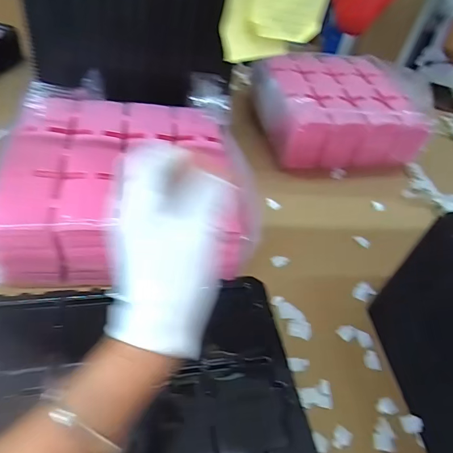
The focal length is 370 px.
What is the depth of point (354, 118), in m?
0.758
